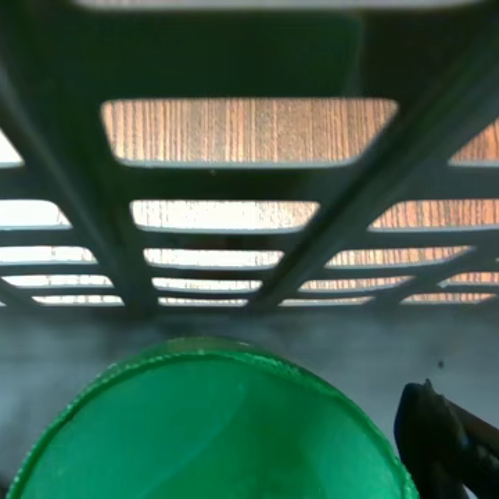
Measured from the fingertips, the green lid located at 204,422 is 25 mm away.
